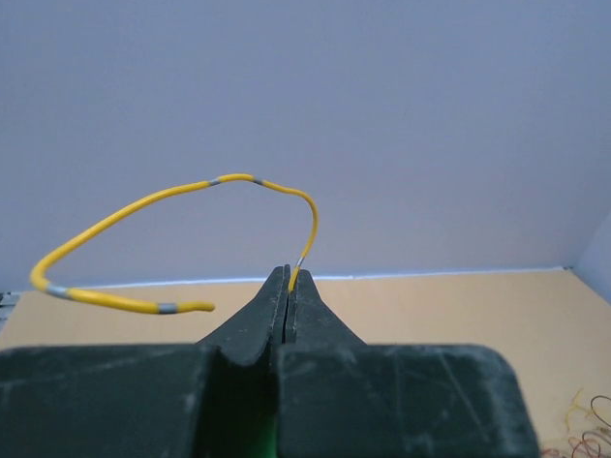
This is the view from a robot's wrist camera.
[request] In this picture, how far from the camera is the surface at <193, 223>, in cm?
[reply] The camera is 62.1cm from the surface at <193, 223>.
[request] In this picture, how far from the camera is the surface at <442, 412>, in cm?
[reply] The camera is 3.0cm from the surface at <442, 412>.
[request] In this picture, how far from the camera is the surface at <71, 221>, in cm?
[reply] The camera is 57.6cm from the surface at <71, 221>.
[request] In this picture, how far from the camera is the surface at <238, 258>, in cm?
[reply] The camera is 67.8cm from the surface at <238, 258>.
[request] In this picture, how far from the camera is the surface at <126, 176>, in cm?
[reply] The camera is 55.5cm from the surface at <126, 176>.
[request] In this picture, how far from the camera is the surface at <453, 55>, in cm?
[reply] The camera is 55.1cm from the surface at <453, 55>.
